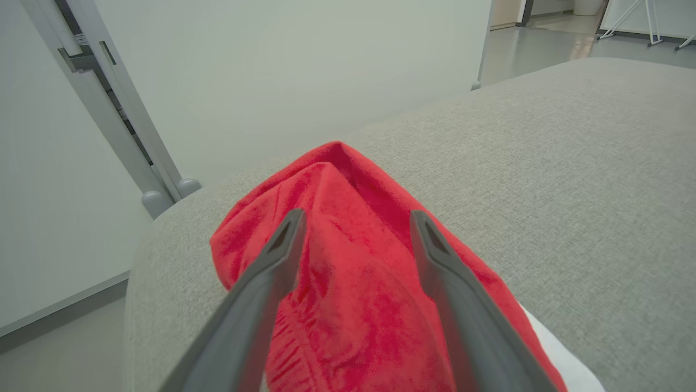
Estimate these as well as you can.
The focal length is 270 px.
Prompt: Distance of the point at (93,120) from camera < 24 centimeters?
Response: No.

Prompt: How much distance separates the camera from the point at (63,169)? Round it.
Response: 44 centimeters.

Prompt: Tell me: the point at (346,69) or the point at (638,231), which is nearer the camera?
Response: The point at (638,231).

Prompt: dist the point at (346,69) to the point at (452,184)? Round it.
Response: 49 centimeters.

Prompt: Need the farther of the point at (452,184) and the point at (626,268) from the camera.
Response: The point at (452,184).

Prompt: Measure the point at (63,169) to the point at (626,268), straight line. Round it.
Response: 73 centimeters.

Prompt: what is distance of the point at (633,302) to the camera
Round it.
Response: 15 centimeters.

